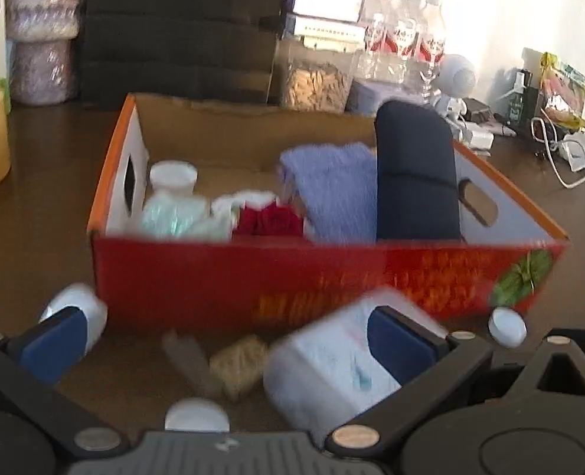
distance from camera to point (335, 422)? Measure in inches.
7.3 in

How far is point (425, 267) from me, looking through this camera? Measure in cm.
25.5 cm

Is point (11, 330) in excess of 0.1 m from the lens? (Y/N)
Y

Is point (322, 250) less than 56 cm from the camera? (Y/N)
Y

